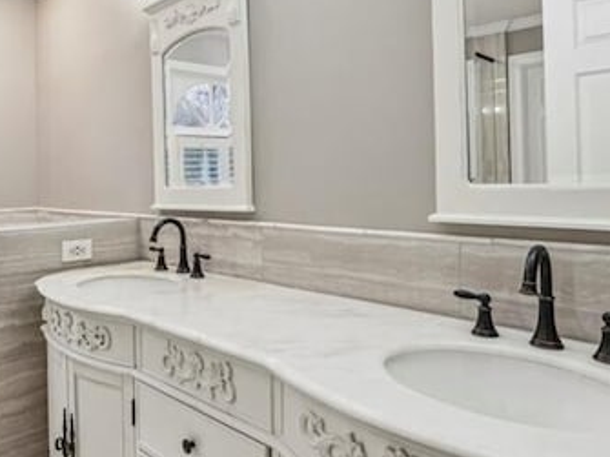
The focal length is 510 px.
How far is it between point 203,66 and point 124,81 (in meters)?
0.60

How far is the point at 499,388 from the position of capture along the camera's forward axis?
3.85 feet

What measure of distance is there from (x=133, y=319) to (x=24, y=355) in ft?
2.82

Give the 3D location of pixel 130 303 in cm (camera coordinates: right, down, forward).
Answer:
(-52, 22, 145)

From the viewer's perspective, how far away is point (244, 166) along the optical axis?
1832mm

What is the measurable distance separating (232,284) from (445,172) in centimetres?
80

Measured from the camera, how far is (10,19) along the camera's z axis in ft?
9.33

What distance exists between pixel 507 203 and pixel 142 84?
1671mm

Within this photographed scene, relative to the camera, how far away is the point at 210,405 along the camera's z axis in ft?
3.86

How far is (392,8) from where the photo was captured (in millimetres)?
1475

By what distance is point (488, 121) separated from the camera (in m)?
1.36

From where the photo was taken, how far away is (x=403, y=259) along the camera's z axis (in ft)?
4.89

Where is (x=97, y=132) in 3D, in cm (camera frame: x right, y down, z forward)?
(-112, -52, 256)

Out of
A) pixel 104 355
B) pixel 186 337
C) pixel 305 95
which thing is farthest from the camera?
pixel 305 95

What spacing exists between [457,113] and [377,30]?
360mm

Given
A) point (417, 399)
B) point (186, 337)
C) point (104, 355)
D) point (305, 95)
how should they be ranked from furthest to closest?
point (305, 95) → point (104, 355) → point (186, 337) → point (417, 399)

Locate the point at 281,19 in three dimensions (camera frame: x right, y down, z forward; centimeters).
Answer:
(-9, -72, 172)

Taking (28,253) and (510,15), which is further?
(28,253)

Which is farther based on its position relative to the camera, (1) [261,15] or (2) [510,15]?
(1) [261,15]

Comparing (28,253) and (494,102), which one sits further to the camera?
(28,253)

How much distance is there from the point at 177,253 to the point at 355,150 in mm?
933

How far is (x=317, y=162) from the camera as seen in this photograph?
1670 millimetres

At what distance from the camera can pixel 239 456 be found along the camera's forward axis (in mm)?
1123
